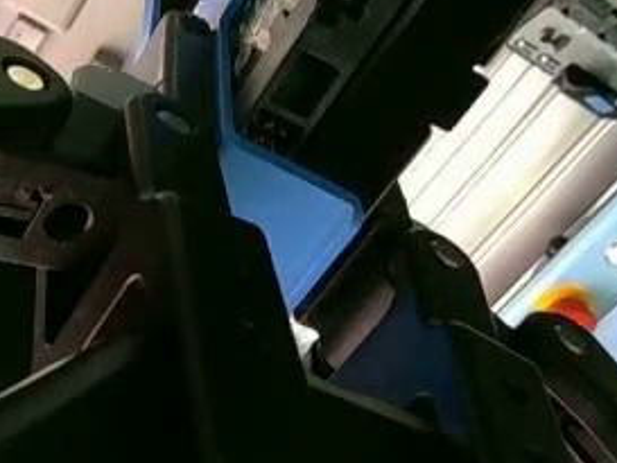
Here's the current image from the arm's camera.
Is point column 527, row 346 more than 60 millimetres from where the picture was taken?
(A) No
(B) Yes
B
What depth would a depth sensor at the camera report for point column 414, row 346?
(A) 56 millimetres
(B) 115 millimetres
B
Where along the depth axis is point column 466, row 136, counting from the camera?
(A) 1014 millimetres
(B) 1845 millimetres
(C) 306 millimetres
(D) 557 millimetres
D
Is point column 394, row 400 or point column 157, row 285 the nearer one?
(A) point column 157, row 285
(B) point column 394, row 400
A
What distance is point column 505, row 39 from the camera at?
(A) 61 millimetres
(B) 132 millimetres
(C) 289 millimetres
B
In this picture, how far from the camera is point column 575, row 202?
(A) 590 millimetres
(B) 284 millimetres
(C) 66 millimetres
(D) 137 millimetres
A
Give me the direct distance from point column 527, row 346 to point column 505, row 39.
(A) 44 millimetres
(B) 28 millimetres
A
